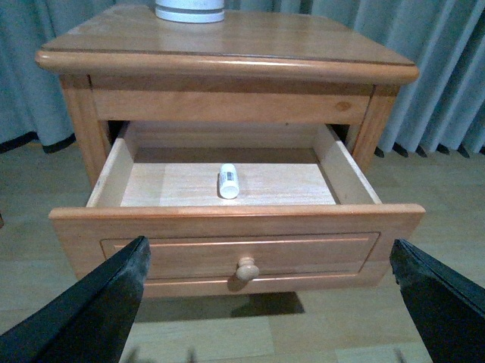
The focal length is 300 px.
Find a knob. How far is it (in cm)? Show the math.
Location: (248, 271)
Endpoints: (241, 258), (251, 279)
Apparent size = sqrt((251 - 241)^2 + (279 - 258)^2) = 23 px
Physical size ≈ 2.4 cm
Distance from the camera = focal length * physical size / apparent size = 300 * 2.4 / 23 = 31.3 cm
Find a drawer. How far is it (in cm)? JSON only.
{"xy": [307, 215], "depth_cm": 29.6}
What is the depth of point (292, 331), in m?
0.601
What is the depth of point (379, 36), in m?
0.917
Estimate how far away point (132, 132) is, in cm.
50.2
